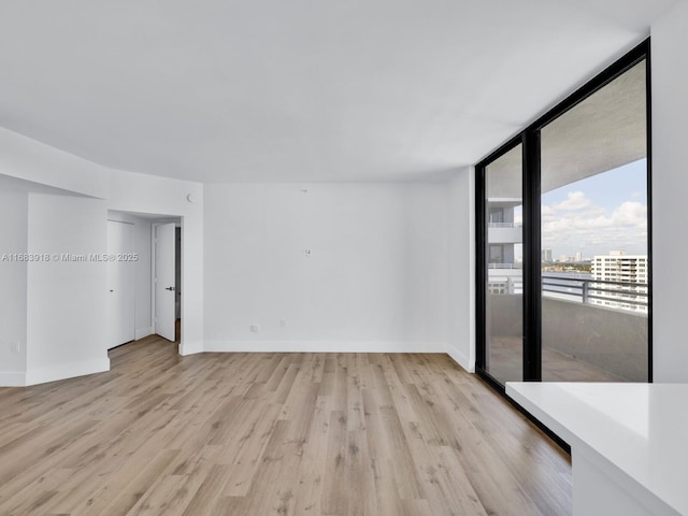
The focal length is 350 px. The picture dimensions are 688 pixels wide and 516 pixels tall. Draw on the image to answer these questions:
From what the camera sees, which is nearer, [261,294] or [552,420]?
[552,420]

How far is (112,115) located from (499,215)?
153 inches

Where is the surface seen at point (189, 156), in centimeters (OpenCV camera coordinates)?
(-178, -117, 403)

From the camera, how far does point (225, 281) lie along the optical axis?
5434 millimetres

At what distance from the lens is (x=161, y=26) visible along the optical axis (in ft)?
5.88

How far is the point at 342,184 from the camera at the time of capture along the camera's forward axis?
17.8 feet

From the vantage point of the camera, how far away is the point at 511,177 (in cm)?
368

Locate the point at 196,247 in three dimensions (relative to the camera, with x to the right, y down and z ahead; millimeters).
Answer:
(-2268, -157, 5355)

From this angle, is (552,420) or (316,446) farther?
(316,446)

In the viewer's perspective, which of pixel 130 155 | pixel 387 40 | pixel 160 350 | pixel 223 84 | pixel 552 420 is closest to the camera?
pixel 552 420

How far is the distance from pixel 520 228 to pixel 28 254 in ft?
17.4

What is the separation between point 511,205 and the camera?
3.65 m

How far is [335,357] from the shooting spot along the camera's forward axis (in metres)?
5.08

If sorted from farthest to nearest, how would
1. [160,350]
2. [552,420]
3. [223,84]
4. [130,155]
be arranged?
[160,350], [130,155], [223,84], [552,420]

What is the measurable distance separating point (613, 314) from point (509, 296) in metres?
1.47

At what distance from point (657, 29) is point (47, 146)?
197 inches

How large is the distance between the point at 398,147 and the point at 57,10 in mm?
2827

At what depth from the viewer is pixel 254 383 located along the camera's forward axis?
4023 millimetres

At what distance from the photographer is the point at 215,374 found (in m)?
4.32

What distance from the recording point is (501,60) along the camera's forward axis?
2.10 meters

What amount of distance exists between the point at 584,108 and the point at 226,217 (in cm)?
464

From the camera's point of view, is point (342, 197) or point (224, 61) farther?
point (342, 197)

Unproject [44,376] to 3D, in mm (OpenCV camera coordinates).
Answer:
(-3441, 1365, 4012)
